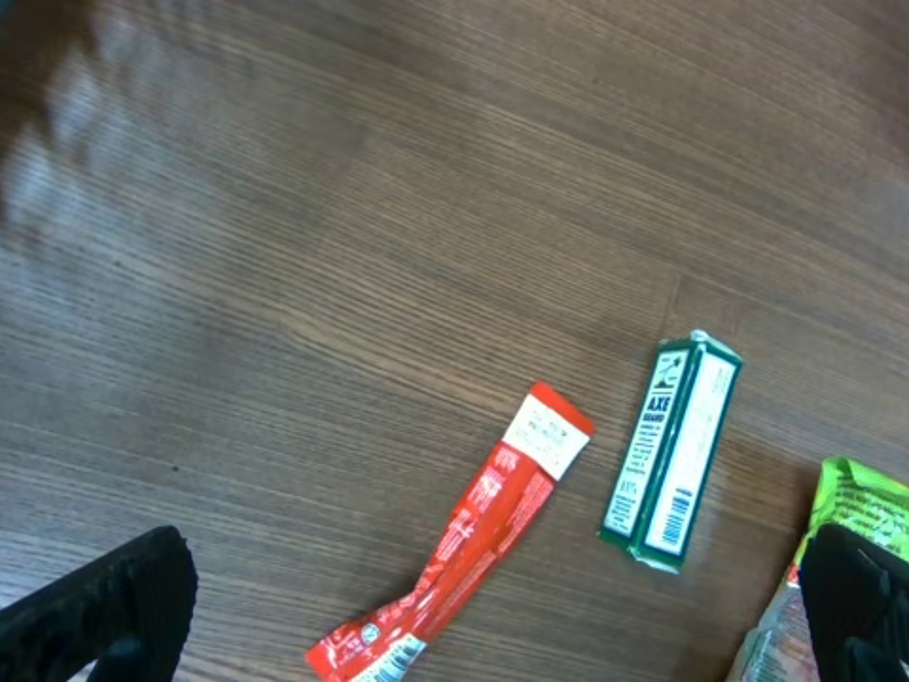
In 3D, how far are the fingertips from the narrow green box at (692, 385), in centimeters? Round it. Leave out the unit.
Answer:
19
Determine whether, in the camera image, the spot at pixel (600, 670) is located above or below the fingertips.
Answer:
below
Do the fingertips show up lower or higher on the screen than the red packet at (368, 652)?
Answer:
higher
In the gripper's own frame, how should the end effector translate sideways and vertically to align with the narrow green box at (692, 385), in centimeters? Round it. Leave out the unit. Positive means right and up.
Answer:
8, -6
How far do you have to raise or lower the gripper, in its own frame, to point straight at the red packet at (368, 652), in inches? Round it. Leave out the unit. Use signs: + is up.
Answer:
-6
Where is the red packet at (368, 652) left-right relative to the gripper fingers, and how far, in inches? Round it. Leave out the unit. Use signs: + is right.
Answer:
-2
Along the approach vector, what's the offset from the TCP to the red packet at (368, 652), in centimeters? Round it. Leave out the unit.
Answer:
9
